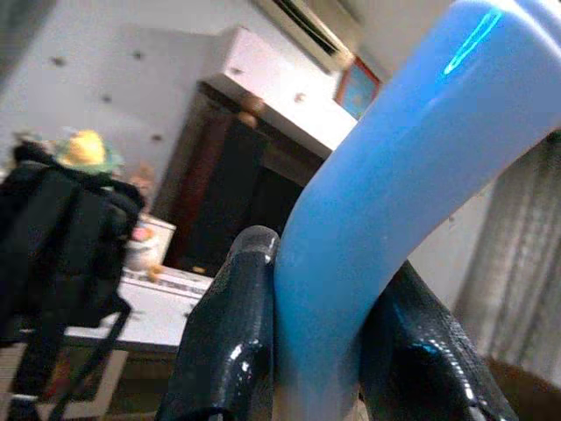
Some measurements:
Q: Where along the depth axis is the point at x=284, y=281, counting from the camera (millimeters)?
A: ~67 mm
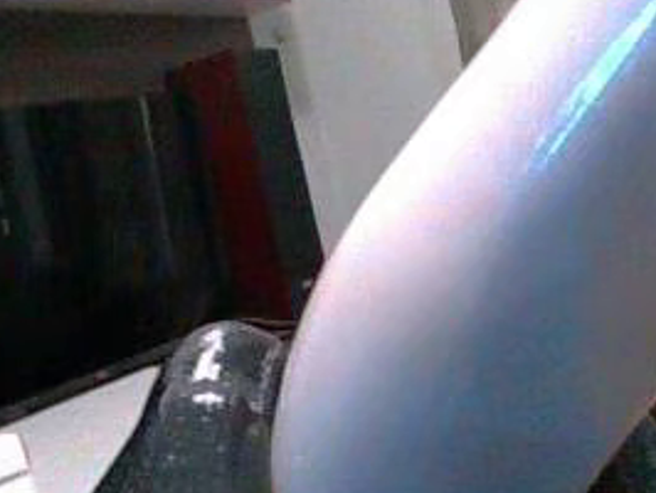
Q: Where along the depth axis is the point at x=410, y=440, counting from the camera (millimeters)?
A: ~60 mm
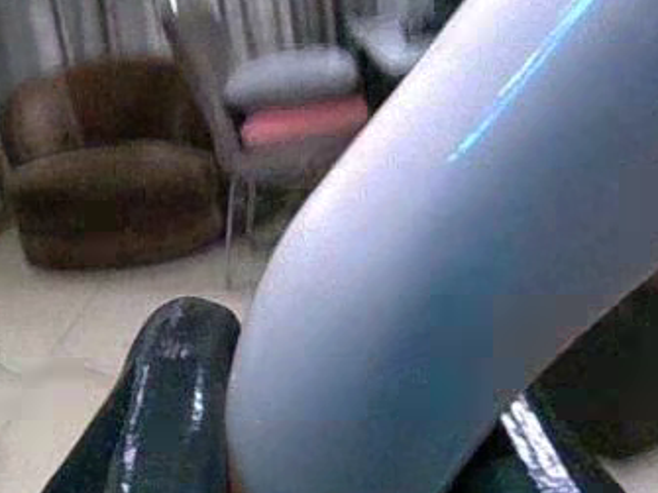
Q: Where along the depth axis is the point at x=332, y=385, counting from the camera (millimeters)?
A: ~62 mm
